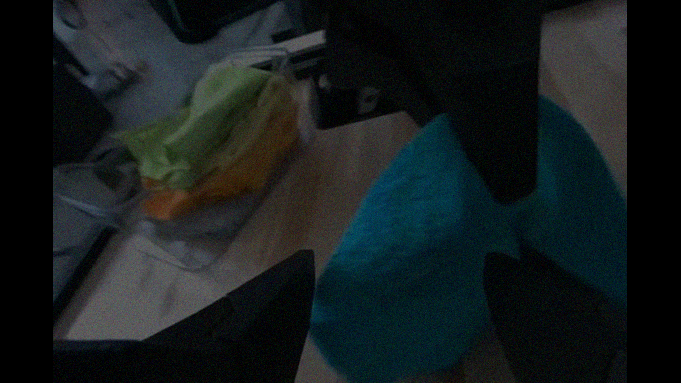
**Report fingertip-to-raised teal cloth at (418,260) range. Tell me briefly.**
Estimated at 1.8 cm.

